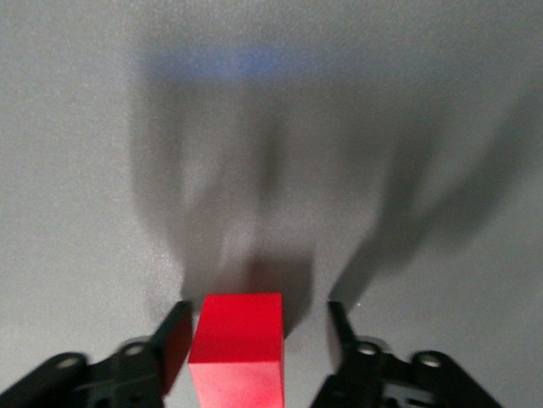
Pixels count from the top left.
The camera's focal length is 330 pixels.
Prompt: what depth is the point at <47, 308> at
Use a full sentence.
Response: From the lens, the point at <47, 308> is about 15.5 cm away.

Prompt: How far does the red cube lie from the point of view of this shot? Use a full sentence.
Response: The distance from the camera to the red cube is 11.7 cm.

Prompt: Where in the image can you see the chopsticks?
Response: I can't see the chopsticks here.

